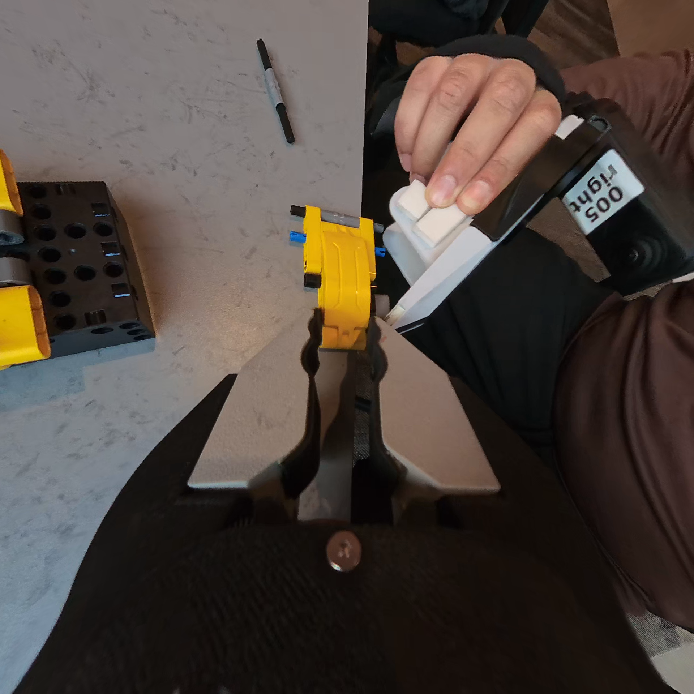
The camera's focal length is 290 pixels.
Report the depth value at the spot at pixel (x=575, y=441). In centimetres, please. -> Roughly 29.6 cm.
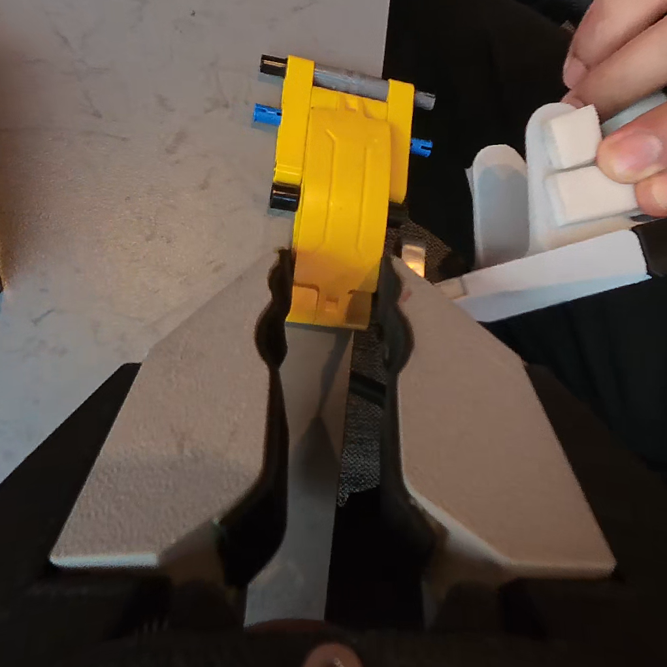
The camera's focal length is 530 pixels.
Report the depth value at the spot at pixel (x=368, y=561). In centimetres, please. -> Roughly 15.8 cm.
